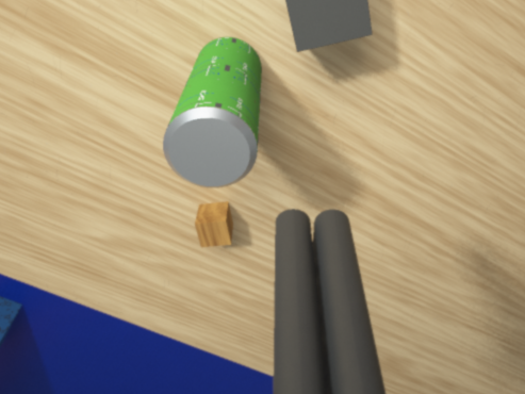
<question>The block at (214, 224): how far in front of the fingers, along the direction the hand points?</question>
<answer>Still 21.5 cm.</answer>
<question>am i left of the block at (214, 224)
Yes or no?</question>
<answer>No.</answer>
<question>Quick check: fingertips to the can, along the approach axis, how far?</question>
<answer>11.1 cm ahead.</answer>
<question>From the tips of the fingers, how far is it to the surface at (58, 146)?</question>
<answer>Roughly 33.9 cm.</answer>
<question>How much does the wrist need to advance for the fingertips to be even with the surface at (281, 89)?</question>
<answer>24.5 cm forward.</answer>
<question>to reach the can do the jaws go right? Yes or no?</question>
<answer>No.</answer>
